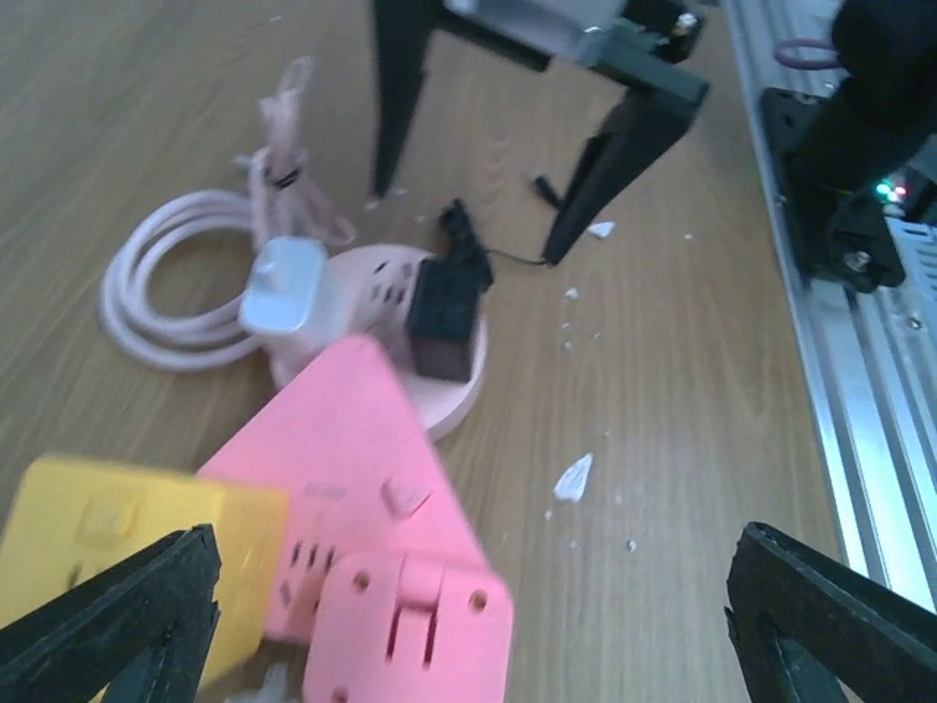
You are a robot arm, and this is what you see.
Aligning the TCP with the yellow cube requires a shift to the left.
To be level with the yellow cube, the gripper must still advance 46 mm.
